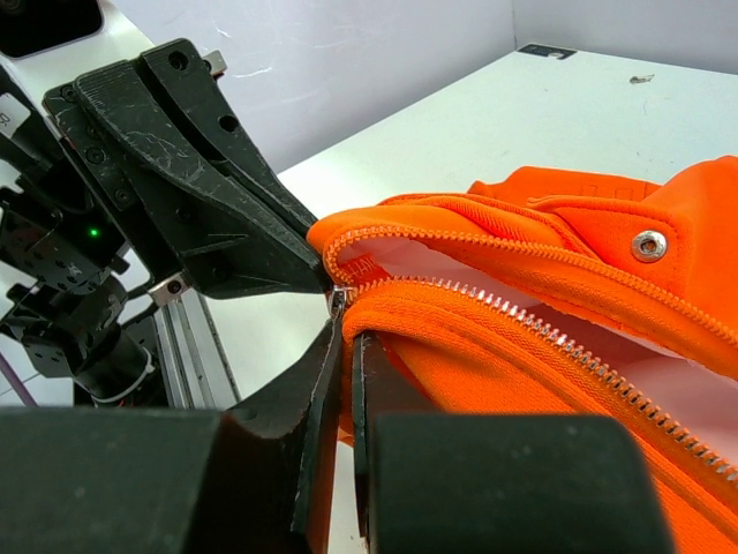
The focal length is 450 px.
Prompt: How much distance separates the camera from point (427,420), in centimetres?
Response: 3.4 cm

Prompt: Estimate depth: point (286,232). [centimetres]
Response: 16.1 cm

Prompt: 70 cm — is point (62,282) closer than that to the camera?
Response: yes

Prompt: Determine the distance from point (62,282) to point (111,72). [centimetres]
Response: 19.4 cm

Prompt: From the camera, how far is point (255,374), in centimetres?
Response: 43.0 cm

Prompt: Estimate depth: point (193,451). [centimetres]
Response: 3.4 cm

